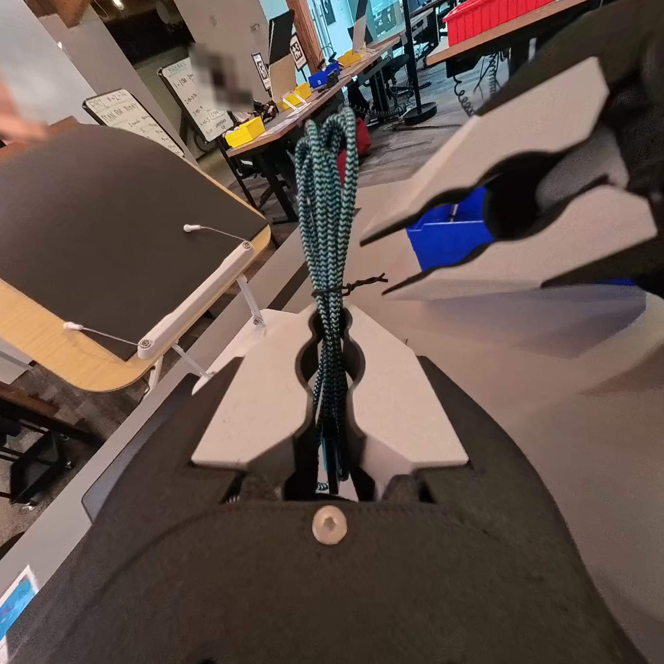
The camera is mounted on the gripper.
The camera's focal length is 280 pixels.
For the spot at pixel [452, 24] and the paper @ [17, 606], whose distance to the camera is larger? Between the spot at pixel [452, 24] and the paper @ [17, 606], the more distant from the lens is the spot at pixel [452, 24].
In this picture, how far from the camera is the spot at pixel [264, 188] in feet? The distance between the camera and the spot at pixel [264, 188] comes out to 13.0 feet.
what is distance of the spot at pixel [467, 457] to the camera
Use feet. The spot at pixel [467, 457] sits 0.2 feet from the camera.
